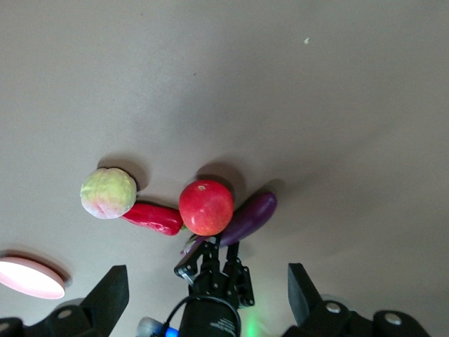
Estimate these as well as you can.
Compute the distance along the gripper's forward axis from the finger tips to the fruit near [206, 203]. Give it in centimetres. Just the number.
Answer: 18.5
Estimate the left/right move needed to align the gripper with the fruit near [206, 203]. Give it in centimetres. Just the number. Positive means right.
Answer: -1.3
